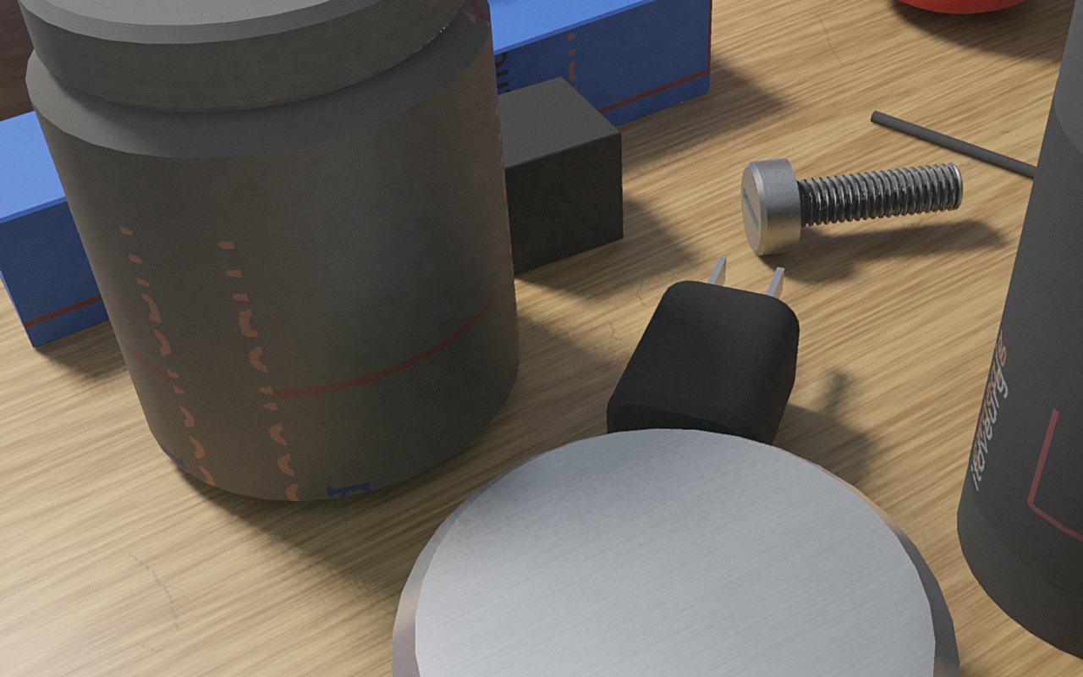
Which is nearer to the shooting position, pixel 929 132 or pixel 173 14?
pixel 173 14

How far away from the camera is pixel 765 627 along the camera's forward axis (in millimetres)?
188

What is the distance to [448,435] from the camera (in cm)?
25.6

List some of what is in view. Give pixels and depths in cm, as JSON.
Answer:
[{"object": "block", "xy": [558, 174], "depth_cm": 30.0}, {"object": "charger", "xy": [711, 362], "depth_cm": 24.2}]

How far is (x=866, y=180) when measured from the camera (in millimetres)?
308

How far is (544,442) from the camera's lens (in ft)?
0.88

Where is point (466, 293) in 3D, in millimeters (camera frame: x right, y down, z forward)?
(-14, -9, 241)

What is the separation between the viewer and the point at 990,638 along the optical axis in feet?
0.74

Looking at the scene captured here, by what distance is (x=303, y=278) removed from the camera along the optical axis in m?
0.22

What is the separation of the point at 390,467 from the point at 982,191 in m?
0.17

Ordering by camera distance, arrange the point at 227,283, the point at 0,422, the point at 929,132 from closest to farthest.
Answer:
the point at 227,283 → the point at 0,422 → the point at 929,132

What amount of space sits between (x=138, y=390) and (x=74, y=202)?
0.05 metres

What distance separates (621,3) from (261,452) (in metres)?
0.17

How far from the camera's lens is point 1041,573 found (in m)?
0.22

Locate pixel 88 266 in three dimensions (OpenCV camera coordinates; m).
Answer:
(-0.106, -0.017, 0.297)

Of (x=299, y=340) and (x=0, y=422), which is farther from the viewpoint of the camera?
(x=0, y=422)

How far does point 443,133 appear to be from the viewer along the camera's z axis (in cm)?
21.7

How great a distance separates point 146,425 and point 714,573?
14.2 centimetres
